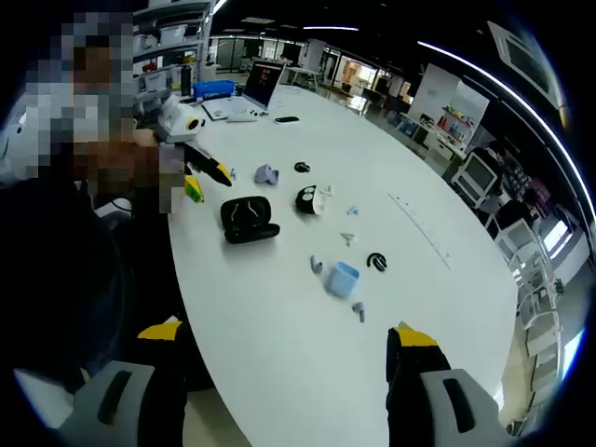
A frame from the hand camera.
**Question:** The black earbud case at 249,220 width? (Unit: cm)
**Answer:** 8.7

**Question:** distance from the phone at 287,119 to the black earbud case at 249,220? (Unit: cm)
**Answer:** 58.8

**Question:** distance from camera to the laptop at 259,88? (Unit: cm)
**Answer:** 73.6

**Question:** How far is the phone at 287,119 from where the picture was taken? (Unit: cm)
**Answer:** 71.4

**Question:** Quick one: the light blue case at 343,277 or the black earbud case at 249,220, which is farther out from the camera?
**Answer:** black earbud case

